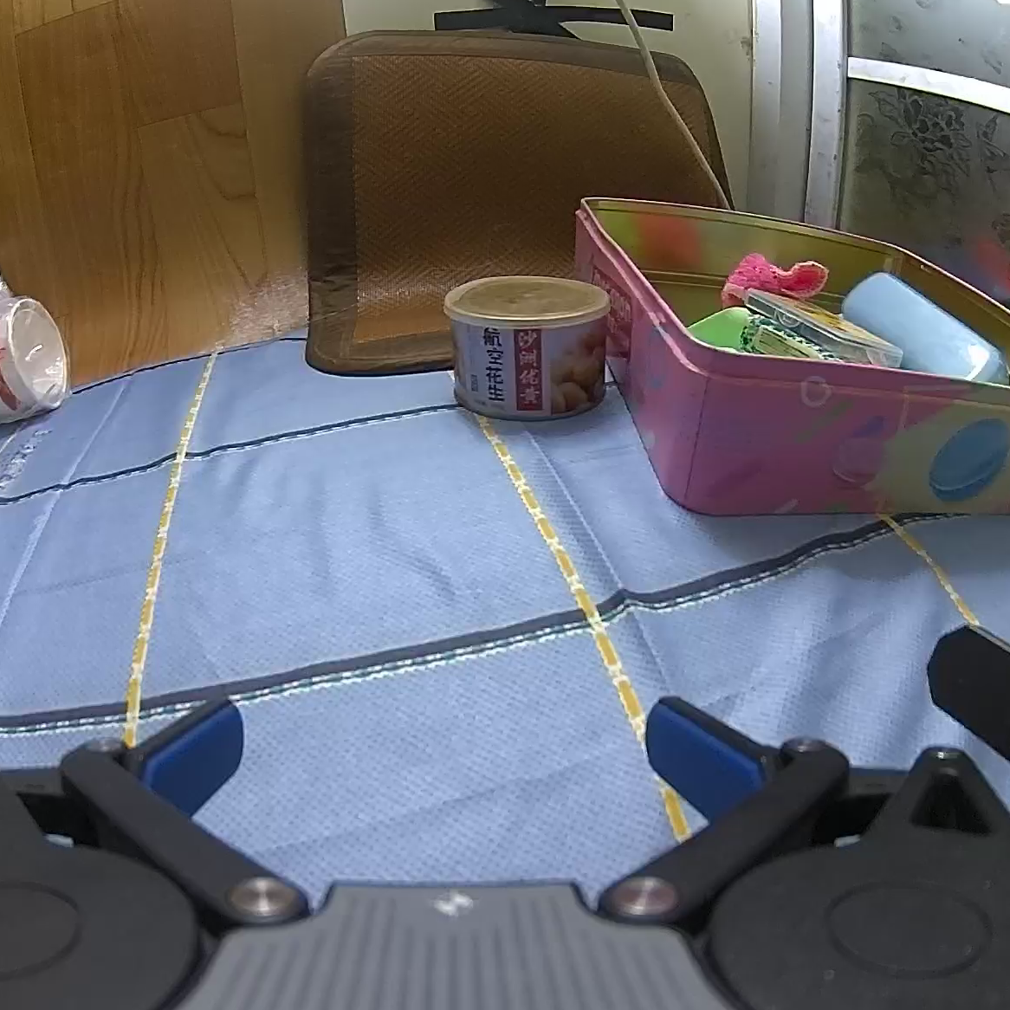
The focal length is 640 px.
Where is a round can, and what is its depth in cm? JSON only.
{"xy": [526, 335], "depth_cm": 28.8}
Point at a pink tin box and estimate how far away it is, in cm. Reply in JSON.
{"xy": [742, 433], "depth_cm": 22.4}
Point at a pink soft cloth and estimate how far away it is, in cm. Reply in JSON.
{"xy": [757, 273], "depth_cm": 33.6}
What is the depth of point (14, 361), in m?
0.360
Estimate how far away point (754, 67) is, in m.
0.465
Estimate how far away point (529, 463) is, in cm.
28.4
